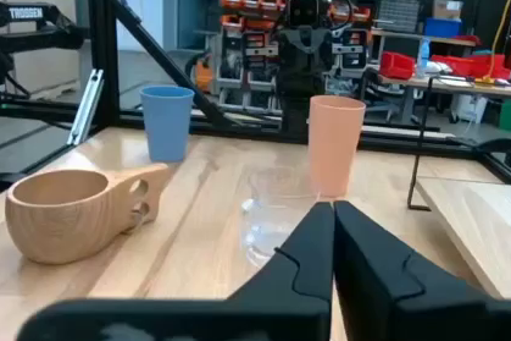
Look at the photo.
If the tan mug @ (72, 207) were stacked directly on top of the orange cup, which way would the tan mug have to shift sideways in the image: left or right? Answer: right
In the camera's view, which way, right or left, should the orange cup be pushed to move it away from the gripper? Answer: right
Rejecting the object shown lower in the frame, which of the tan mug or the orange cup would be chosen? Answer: the orange cup
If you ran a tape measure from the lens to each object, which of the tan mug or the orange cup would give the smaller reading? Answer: the tan mug
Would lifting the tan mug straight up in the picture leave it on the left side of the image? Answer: yes
